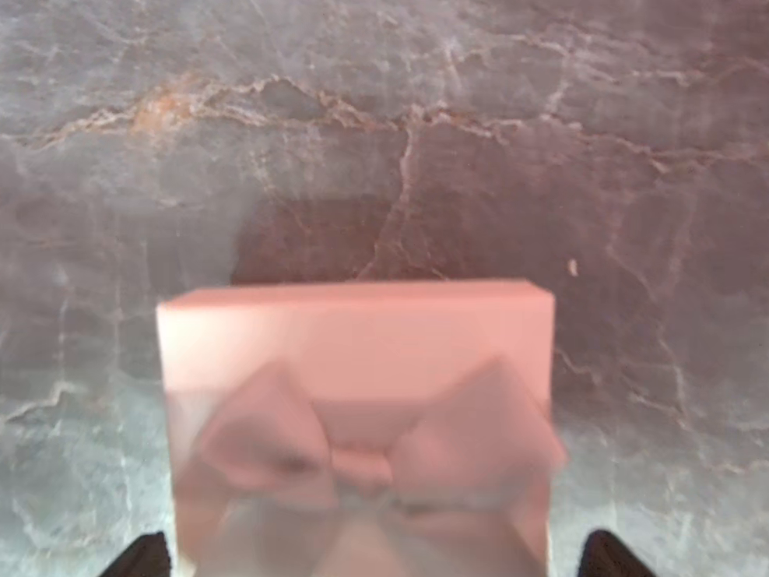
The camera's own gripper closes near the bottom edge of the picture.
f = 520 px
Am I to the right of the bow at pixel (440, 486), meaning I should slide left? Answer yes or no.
No.

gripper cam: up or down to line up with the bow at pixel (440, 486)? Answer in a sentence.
It has to go up to point at the bow at pixel (440, 486).

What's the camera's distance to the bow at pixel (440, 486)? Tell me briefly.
Looks like 0.092 m.

